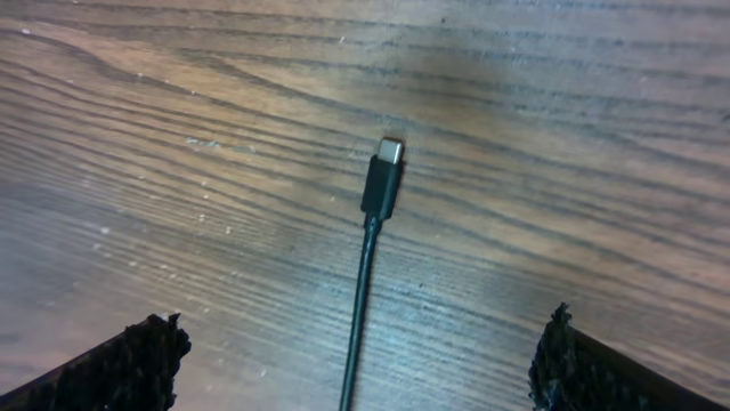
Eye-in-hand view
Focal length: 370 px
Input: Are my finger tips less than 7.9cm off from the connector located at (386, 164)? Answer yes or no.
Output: Yes.
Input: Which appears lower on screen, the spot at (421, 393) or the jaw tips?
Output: The spot at (421, 393).
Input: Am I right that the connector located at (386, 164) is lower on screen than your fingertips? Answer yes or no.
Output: No.
